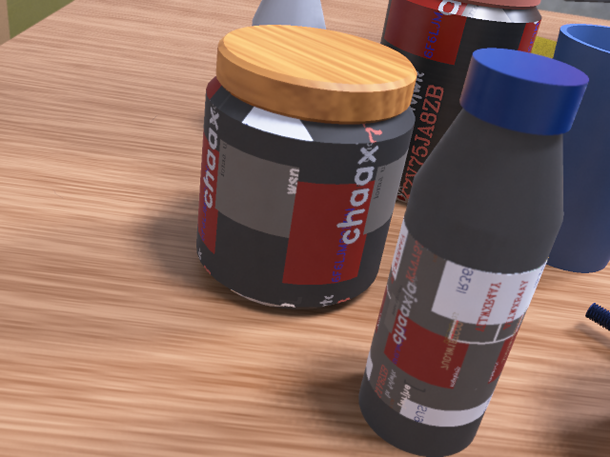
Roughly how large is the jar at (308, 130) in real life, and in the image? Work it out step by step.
Real size ≈ 12.1 cm
Edges: (296, 308), (315, 28)
Size in the image = √((315 - 296)² + (308 - 28)²) = 281 px
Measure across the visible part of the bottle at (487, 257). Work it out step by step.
Real size ≈ 4.1 cm
Edges: (399, 233), (541, 272)
Size in the image = √((541 - 399)² + (272 - 233)²) = 147 px
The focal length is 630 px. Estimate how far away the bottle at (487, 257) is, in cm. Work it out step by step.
Distance from the camera = focal length × real size / size in the image = 630 × 4.1 / 147 = 17.6 cm
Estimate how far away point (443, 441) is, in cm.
20.8
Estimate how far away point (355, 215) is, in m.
0.245
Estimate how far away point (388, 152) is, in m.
0.238
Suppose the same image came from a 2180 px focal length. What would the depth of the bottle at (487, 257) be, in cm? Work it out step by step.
Distance from the camera = focal length × real size / size in the image = 2180 × 4.1 / 147 = 60.8 cm
